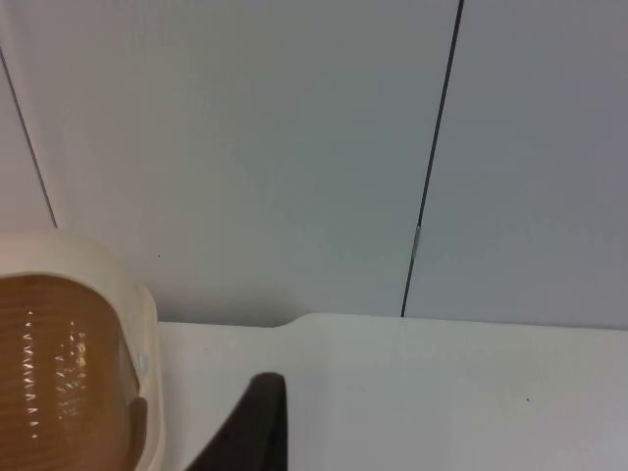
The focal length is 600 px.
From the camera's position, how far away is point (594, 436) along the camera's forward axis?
0.638 m

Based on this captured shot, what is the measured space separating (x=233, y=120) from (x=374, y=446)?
0.359m

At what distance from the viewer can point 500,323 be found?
0.769m

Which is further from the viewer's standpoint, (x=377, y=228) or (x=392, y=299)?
(x=392, y=299)

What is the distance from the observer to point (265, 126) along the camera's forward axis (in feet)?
1.886

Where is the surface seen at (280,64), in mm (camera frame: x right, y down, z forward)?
(-29, -166, 528)

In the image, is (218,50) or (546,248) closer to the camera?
(218,50)

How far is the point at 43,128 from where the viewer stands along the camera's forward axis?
58.9 centimetres

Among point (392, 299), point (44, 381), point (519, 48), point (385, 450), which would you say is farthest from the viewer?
point (392, 299)

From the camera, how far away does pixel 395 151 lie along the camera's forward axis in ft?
1.927

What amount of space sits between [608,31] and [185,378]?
541mm

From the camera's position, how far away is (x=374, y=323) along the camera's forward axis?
766 mm

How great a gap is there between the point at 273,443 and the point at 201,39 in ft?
1.599

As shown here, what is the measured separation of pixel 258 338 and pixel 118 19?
0.393 metres

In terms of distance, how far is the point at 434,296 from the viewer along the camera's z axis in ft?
2.424

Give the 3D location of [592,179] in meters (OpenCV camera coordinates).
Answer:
(0.277, -0.073, 0.599)

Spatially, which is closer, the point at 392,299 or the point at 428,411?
the point at 428,411

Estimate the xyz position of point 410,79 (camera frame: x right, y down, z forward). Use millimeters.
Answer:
(87, -153, 531)

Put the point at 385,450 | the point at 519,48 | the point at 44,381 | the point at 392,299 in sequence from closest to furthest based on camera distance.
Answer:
the point at 44,381 < the point at 519,48 < the point at 385,450 < the point at 392,299

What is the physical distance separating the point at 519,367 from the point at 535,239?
15.8 cm

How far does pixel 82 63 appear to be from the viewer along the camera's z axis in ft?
1.769

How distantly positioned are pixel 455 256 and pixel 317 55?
11.43 inches

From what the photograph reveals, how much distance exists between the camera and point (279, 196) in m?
0.637
